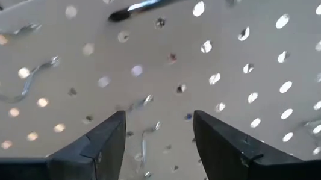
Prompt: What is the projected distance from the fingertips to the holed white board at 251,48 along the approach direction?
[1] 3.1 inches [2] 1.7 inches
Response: 2

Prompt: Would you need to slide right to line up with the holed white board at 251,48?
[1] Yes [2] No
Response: 1

